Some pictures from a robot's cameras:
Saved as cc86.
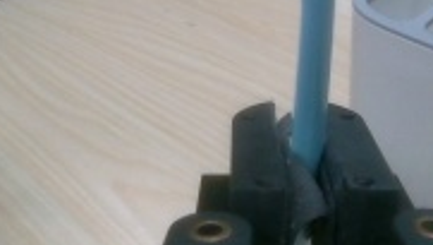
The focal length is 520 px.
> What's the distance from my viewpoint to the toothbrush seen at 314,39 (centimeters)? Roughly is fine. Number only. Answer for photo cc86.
8
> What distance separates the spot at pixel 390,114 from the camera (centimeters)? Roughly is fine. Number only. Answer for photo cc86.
24
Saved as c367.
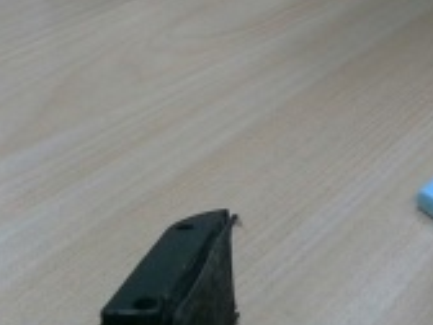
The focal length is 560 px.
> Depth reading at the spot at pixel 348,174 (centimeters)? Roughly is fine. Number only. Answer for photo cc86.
8
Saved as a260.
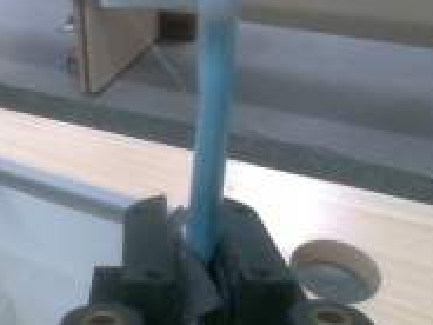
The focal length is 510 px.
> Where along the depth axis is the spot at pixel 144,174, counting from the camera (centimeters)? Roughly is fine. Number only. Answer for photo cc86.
32
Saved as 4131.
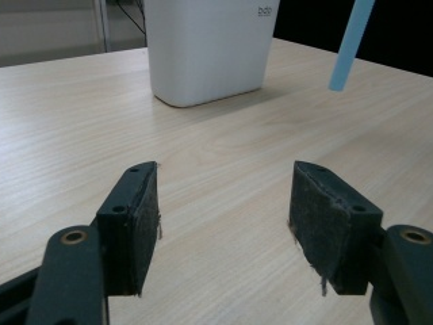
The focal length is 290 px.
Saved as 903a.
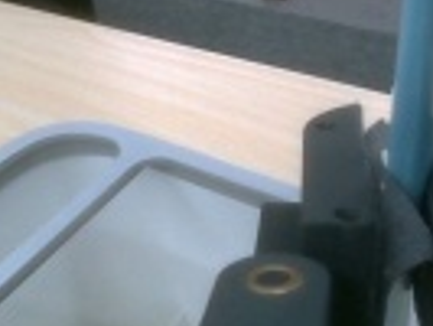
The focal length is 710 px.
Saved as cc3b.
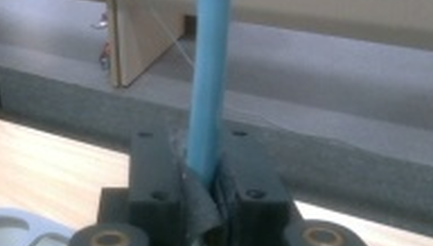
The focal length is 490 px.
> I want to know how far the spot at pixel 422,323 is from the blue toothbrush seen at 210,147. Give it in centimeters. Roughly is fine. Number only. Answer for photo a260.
23
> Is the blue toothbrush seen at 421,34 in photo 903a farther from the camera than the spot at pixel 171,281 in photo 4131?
no
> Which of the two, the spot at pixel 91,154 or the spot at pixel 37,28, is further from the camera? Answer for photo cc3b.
spot at pixel 37,28
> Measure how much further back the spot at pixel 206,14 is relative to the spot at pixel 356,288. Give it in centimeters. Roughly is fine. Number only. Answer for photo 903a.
162
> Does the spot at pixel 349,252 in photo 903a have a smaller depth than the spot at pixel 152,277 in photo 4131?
yes
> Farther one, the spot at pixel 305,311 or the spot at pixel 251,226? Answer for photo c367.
spot at pixel 251,226
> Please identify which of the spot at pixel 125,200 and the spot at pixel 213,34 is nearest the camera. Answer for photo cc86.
spot at pixel 125,200
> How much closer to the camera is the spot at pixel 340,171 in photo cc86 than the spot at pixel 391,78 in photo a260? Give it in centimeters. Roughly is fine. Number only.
189
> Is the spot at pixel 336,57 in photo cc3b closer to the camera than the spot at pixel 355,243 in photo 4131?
no
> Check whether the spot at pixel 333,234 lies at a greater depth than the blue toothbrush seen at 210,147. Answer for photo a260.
yes
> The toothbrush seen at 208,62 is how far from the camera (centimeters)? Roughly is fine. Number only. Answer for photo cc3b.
8
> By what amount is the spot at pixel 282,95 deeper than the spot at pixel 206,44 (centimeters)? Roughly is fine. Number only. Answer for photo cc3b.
173
